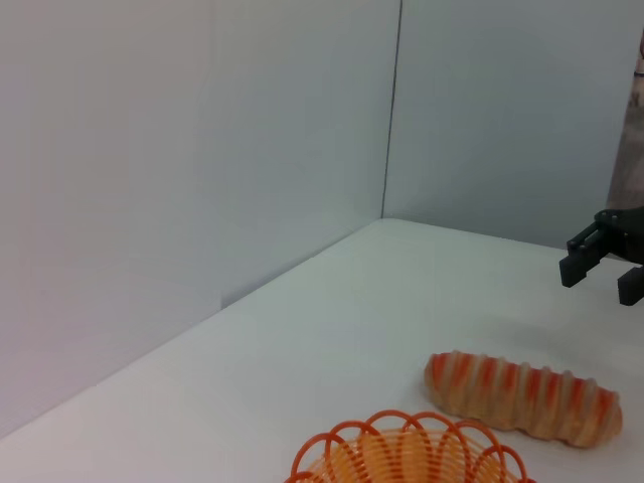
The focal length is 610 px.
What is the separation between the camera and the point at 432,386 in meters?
0.474

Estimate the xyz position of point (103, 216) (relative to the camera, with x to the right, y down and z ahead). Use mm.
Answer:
(-160, -21, 466)

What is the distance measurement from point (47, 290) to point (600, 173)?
0.729 meters

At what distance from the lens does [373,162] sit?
86.4 cm

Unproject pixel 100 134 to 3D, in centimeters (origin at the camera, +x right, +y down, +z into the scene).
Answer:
(-15.6, -8.0, 44.6)

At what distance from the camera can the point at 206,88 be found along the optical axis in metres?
0.533

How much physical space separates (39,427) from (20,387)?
0.032 metres

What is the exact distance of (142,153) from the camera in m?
0.486

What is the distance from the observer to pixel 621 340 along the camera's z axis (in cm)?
58.8

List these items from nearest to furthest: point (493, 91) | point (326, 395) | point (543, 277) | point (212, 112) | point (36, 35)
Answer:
point (36, 35) < point (326, 395) < point (212, 112) < point (543, 277) < point (493, 91)

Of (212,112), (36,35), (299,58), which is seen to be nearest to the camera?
(36,35)

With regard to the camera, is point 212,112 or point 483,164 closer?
point 212,112

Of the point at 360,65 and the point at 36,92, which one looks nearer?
the point at 36,92

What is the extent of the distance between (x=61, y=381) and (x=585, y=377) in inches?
16.65

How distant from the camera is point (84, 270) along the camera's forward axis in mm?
461

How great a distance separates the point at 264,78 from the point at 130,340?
0.278 metres

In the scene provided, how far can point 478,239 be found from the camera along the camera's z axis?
33.48 inches

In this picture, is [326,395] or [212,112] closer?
[326,395]

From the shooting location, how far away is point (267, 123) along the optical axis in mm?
623

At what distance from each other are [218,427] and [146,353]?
127mm

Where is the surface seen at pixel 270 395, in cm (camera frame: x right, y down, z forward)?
(-3.6, 11.9, 48.4)

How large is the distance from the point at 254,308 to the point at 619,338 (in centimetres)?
35.6

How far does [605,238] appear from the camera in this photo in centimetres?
50.2
